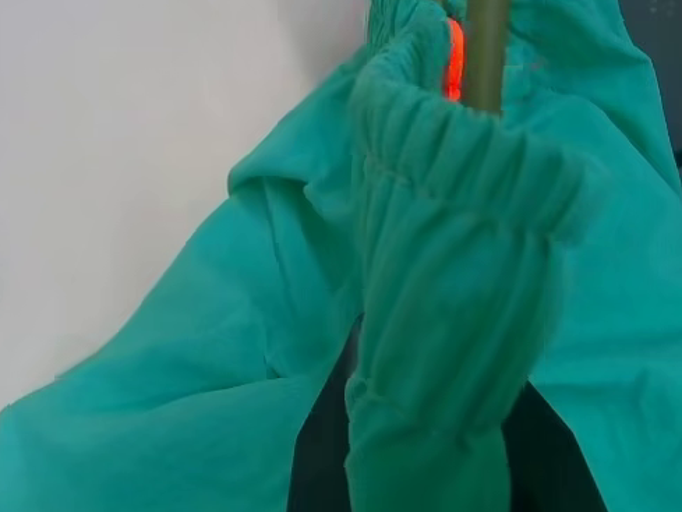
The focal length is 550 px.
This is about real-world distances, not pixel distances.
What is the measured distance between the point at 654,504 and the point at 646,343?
0.032 m

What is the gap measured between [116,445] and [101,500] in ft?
0.035

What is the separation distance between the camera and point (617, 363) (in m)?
0.110

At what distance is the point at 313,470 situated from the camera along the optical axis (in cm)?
6.1

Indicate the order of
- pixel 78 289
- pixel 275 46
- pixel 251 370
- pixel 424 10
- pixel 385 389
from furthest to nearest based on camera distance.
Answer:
pixel 275 46 → pixel 78 289 → pixel 251 370 → pixel 424 10 → pixel 385 389

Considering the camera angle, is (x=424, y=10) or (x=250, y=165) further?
(x=250, y=165)

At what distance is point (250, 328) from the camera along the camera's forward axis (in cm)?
13.0

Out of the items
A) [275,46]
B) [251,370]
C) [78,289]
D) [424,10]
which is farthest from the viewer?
[275,46]

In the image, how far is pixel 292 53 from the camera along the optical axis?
0.266 m

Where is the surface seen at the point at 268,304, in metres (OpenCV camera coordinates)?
(-0.018, 0.012, 0.135)

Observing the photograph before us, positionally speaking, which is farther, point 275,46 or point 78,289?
point 275,46

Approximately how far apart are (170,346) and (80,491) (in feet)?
0.111

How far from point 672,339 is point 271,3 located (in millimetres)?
252

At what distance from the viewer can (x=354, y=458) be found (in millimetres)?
61

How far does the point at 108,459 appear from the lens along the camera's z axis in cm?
11.3

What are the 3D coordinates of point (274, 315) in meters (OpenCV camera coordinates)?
(-0.016, 0.014, 0.133)

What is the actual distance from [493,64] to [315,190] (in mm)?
85

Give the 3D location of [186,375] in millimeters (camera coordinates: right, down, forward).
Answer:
(-34, 27, 124)

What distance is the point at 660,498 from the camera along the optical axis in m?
0.101

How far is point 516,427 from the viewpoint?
0.064 metres

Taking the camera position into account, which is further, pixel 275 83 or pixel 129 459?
pixel 275 83

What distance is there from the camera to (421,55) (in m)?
0.078

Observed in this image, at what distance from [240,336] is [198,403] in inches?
0.76
